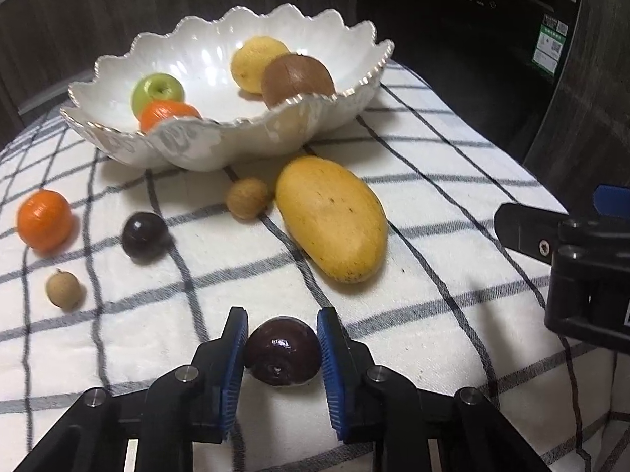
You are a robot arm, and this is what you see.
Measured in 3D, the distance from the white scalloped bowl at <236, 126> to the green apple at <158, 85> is 5.0 in.
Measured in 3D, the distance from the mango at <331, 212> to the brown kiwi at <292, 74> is 4.8 in.
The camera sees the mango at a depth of 5.8 in.
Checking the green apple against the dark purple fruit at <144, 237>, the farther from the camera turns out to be the green apple.
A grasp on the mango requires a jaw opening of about 1.9 in.
